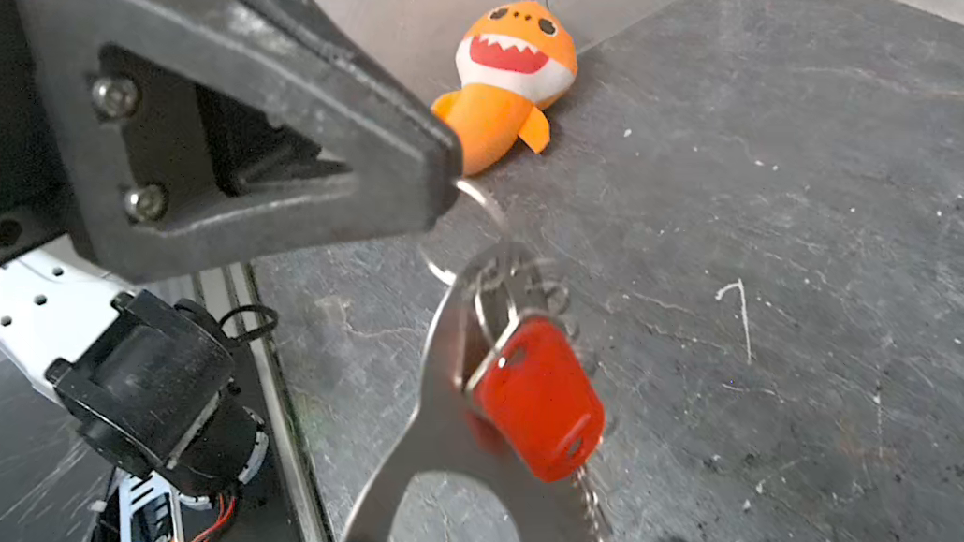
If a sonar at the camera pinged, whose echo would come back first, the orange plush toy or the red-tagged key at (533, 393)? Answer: The red-tagged key
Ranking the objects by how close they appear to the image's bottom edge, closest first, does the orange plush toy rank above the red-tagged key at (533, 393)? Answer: No
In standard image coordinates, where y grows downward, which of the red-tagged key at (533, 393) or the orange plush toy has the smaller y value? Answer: The orange plush toy
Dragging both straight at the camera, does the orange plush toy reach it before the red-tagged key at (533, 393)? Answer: No
